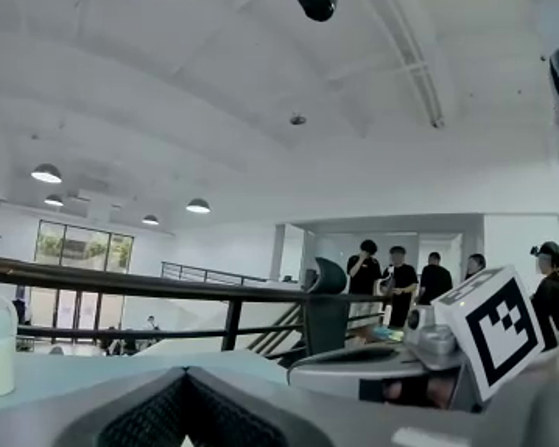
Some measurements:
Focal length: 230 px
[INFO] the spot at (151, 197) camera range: 5.8m
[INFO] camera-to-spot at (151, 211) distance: 5.8m
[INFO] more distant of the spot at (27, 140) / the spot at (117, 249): the spot at (117, 249)
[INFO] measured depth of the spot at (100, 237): 4.8m
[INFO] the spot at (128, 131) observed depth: 3.7m
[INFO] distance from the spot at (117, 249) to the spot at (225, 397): 6.5m
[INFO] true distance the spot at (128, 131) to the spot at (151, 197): 2.4m
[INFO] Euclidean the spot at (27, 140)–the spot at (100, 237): 3.0m
